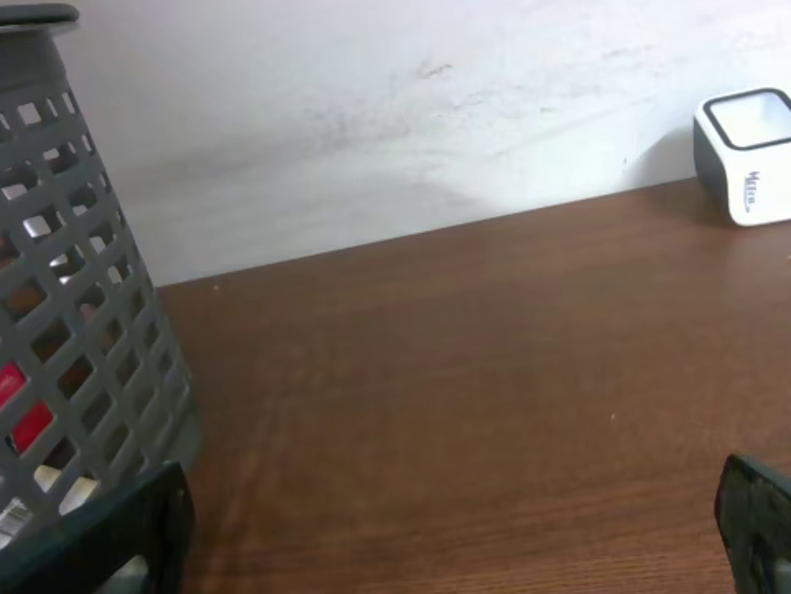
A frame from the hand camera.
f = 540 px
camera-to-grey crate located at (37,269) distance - 0.255 m
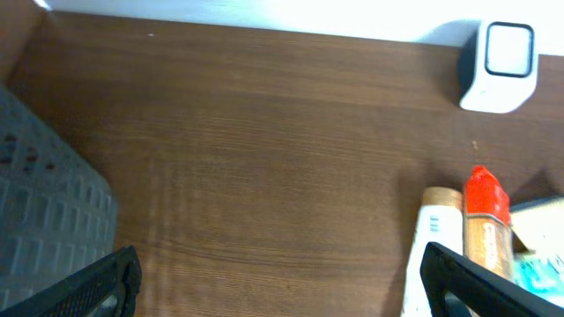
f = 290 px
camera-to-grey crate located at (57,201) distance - 0.271 m
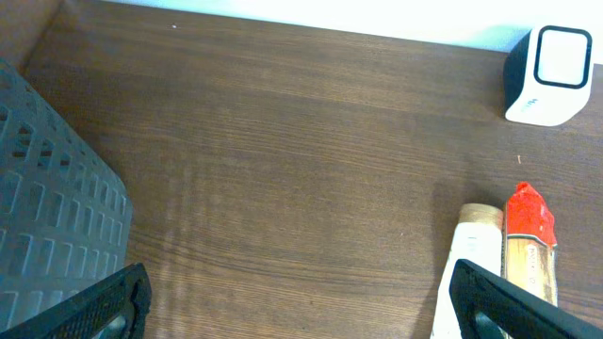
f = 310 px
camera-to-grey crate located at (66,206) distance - 0.264 m
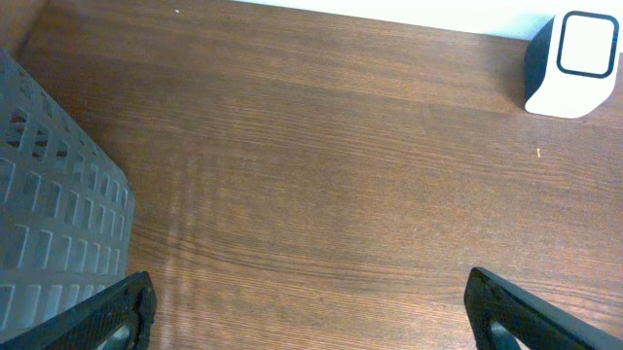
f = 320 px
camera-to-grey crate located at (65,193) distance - 0.262 m
